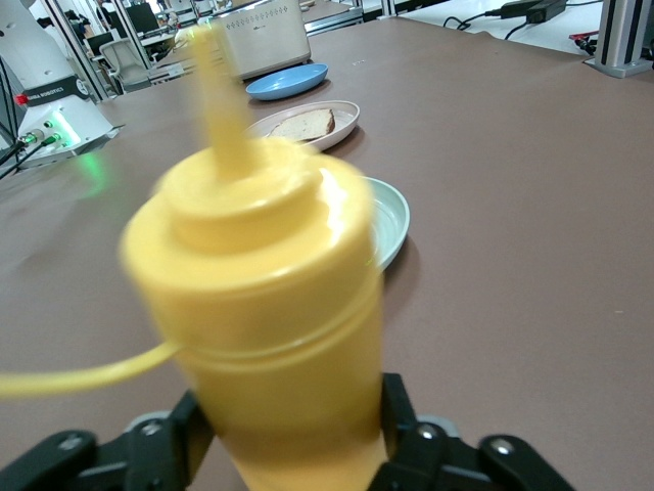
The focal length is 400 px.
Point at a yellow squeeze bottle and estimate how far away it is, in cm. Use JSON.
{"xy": [248, 260], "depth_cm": 8.2}
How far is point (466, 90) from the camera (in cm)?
62.4
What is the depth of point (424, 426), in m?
0.113
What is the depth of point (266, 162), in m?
0.092
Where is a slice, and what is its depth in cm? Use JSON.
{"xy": [312, 125], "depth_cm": 61.0}
